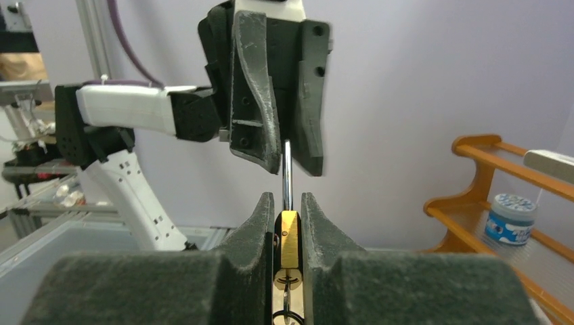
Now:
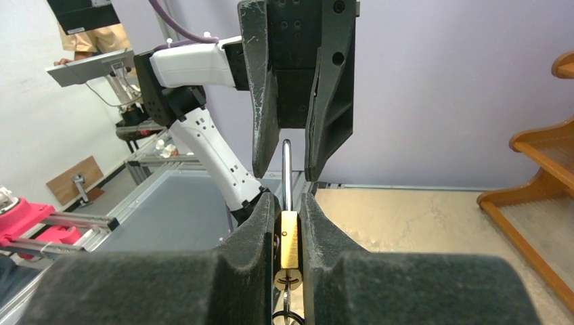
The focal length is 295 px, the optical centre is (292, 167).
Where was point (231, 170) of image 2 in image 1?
[155, 221]
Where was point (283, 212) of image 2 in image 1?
moved
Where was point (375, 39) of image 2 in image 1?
hidden
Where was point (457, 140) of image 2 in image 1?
[380, 204]
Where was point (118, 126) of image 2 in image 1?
[7, 165]
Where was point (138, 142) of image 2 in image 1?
[31, 187]
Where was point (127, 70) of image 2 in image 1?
[36, 103]
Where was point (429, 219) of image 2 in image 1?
hidden
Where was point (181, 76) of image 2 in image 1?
[111, 115]
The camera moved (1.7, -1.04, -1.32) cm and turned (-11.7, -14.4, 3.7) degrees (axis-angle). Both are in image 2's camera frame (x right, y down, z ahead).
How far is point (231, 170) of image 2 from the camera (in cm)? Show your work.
Same point in image 1: (155, 221)
Lens distortion: small
Without the rotation = (155, 221) rotated by (11.7, 14.4, -3.7) degrees = (240, 164)
Disparity in x = 240 - 231 = 9 px, too small to triangulate
Depth by eye ≈ 54.4 cm
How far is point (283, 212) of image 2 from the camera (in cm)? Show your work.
Same point in image 1: it moved, so can't triangulate
Depth by eye ≈ 12.7 cm
